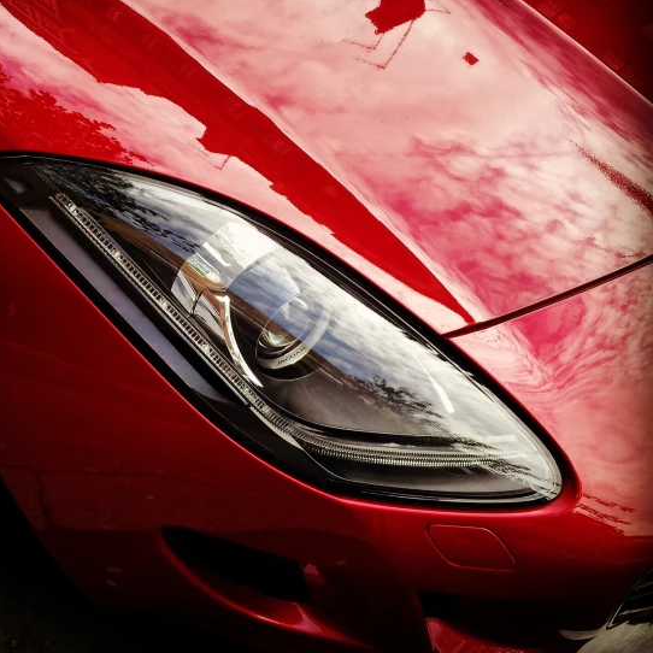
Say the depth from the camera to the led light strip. About 1.036m.
